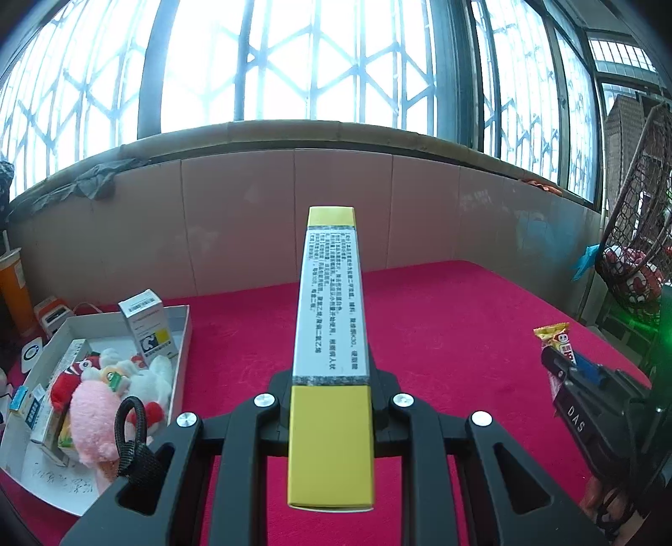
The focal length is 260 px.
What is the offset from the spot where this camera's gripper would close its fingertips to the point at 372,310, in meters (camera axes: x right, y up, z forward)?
(0.062, -0.008, 0.275)

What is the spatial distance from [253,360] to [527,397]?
336 mm

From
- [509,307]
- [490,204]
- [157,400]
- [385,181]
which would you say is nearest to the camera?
[157,400]

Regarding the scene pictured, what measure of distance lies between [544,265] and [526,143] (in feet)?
1.981

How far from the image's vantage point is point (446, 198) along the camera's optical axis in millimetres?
540

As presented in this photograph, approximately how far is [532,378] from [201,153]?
0.610 m

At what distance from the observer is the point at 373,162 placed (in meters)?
0.454

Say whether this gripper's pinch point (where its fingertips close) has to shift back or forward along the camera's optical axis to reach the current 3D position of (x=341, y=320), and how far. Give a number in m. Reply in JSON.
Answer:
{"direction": "back", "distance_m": 0.053}

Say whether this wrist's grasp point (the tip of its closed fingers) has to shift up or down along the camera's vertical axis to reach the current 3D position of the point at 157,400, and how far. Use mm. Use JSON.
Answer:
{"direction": "down", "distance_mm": 76}

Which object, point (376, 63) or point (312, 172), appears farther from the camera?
point (376, 63)

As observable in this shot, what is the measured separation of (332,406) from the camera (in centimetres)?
6.1

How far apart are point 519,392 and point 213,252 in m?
0.509

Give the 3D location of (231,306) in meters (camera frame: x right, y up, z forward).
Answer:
(-0.171, -0.040, 0.406)

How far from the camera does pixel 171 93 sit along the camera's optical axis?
0.416m

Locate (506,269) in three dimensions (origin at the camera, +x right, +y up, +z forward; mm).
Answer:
(586, 47, 732)

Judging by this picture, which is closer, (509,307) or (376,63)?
(509,307)

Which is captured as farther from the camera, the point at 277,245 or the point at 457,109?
the point at 457,109

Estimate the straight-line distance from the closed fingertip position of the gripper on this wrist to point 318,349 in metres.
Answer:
0.061

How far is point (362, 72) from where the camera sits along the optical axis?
55.8 cm

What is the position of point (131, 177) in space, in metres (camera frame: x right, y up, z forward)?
(-0.346, 0.181, 0.312)

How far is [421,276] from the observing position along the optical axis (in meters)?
0.527

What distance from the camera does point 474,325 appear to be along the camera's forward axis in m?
0.360

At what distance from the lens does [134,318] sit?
224 mm

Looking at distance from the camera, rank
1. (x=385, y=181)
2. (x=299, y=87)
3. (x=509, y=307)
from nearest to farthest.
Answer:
1. (x=509, y=307)
2. (x=385, y=181)
3. (x=299, y=87)

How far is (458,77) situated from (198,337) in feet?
3.155

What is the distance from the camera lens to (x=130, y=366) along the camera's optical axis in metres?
0.191

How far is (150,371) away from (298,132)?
1.466 feet
